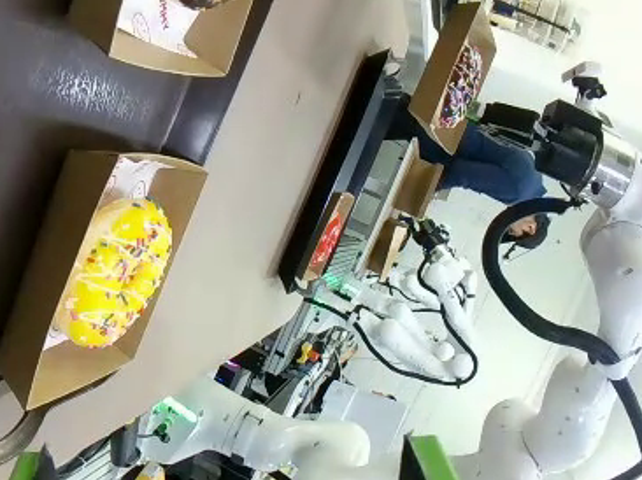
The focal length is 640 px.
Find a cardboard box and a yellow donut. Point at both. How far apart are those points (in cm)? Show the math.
Cardboard box: pixel (20, 360), depth ~ 32.0 cm
Yellow donut: pixel (109, 289), depth ~ 36.0 cm
Offset in the image plane ~ 5.4 cm
Depth offset = 36.0 - 32.0 = 4.0 cm
Total distance = sqrt(offset in the image plane**2 + depth offset**2) = sqrt(5.4**2 + 4.0**2) = 6.7 cm
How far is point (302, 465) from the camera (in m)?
1.080
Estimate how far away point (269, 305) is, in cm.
100.1
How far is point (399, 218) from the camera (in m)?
2.671
